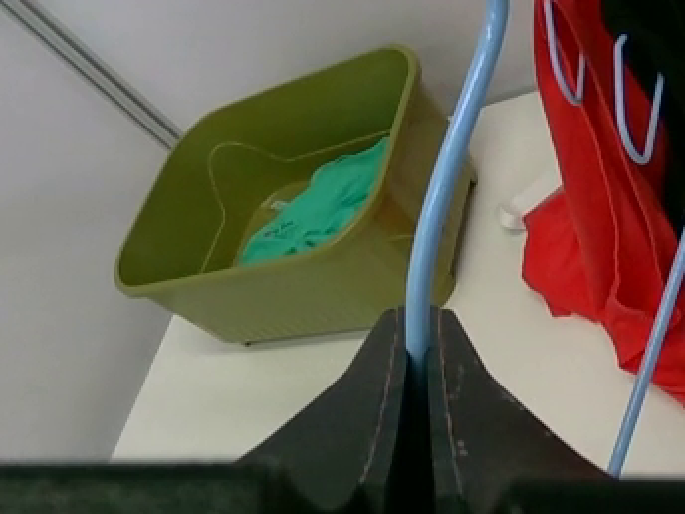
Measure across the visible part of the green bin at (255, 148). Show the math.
Real size ~ 31.6 cm
Edges: (245, 342), (310, 75)
Apparent size = sqrt((310 - 245)**2 + (342 - 75)**2) = 275 px
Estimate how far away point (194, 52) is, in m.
1.039
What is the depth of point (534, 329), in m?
0.713
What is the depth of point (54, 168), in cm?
103.0
